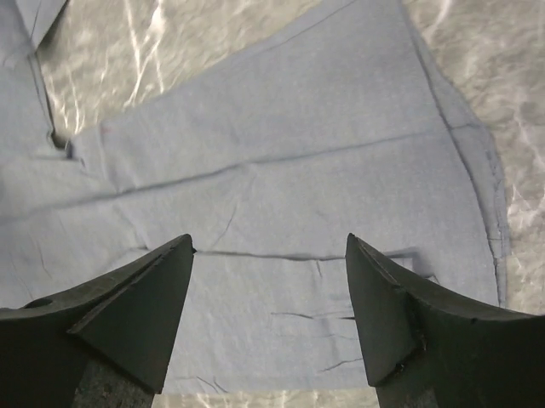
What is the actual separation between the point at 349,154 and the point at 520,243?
0.152 meters

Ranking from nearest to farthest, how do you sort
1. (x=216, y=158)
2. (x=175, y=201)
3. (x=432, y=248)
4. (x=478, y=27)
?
(x=478, y=27), (x=432, y=248), (x=216, y=158), (x=175, y=201)

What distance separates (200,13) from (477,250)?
0.971 feet

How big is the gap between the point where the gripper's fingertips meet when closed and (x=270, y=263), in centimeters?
18.0

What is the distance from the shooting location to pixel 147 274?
10.0 cm

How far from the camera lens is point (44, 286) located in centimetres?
42.2

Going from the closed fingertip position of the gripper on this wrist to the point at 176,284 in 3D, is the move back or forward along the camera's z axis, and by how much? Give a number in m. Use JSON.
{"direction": "back", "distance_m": 0.023}

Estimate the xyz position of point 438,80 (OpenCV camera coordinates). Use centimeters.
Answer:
(11.6, -8.8, 24.0)

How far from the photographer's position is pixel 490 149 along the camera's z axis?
245 millimetres

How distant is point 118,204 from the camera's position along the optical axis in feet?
1.147

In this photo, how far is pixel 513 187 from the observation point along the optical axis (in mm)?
250

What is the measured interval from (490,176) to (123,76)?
32.2 cm

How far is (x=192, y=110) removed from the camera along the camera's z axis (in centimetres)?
29.7

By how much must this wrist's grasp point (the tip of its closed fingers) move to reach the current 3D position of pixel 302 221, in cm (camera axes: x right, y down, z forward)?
(2.6, -0.1, 15.2)

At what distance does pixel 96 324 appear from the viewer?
0.238 feet

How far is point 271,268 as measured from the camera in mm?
326

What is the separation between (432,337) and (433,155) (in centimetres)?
22.1

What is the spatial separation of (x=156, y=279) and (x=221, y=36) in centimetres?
22.8

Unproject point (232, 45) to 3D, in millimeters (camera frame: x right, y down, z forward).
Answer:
(-38, -127, 270)

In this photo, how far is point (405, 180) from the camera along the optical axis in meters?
0.267

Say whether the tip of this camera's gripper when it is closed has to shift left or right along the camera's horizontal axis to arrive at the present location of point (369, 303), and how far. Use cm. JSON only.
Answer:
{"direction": "right", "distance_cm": 3.4}

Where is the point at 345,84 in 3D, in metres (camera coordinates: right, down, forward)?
(0.051, -0.091, 0.257)

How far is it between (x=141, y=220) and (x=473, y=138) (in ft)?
1.024

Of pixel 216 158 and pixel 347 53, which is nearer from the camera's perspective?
pixel 347 53

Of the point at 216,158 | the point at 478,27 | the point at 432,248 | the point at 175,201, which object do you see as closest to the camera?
the point at 478,27

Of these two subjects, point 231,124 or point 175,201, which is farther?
point 175,201

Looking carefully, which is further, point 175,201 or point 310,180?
point 175,201
